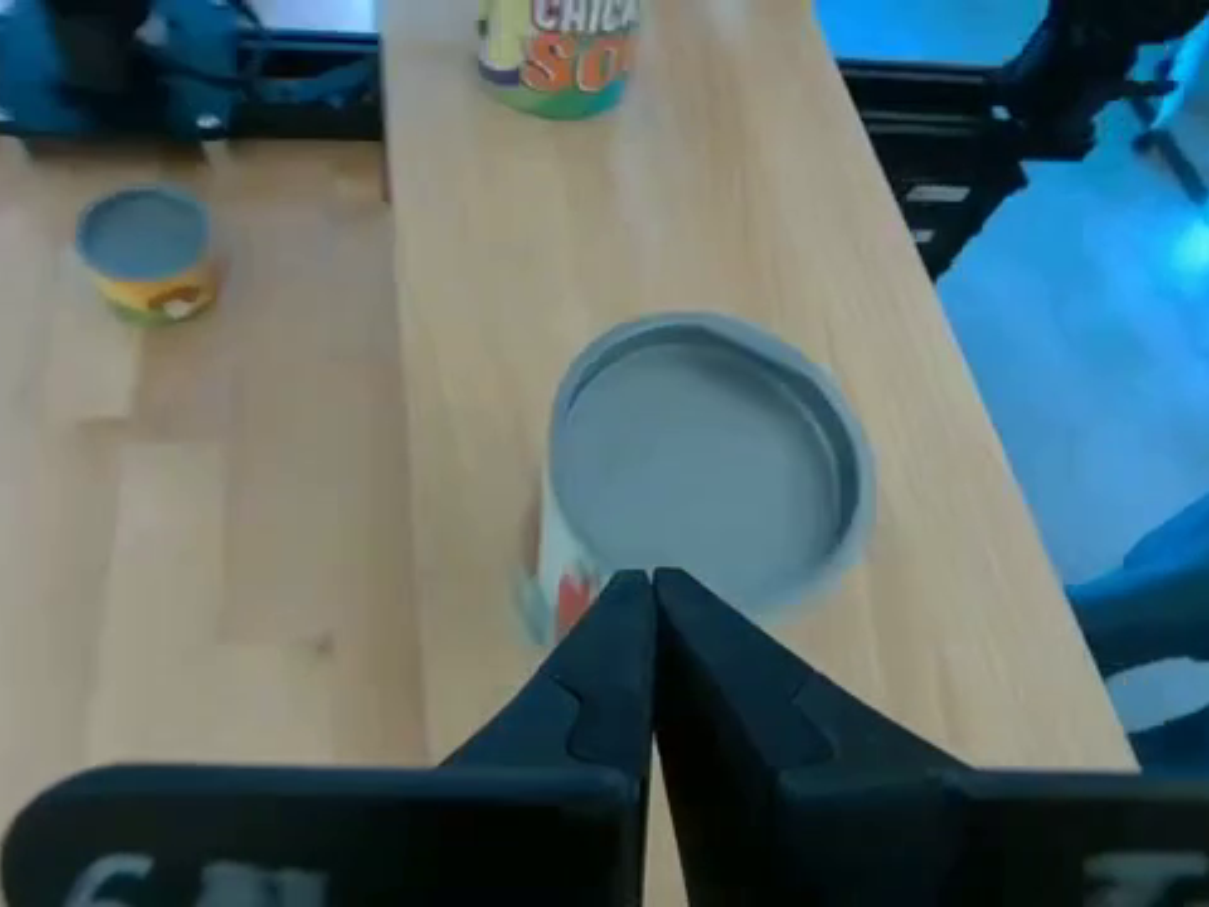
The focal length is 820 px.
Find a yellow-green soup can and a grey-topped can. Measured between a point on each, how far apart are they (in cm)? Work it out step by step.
Yellow-green soup can: at (560, 51), depth ≈ 29.3 cm
Grey-topped can: at (706, 492), depth ≈ 16.4 cm
Offset in the image plane ≈ 15.7 cm
Depth offset = 29.3 − 16.4 = 12.9 cm
Distance = √(offset in the image plane² + depth offset²) = √(15.7² + 12.9²) = 20.3 cm
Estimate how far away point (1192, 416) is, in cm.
159.2
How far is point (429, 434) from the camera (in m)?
0.244
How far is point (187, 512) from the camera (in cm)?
37.4
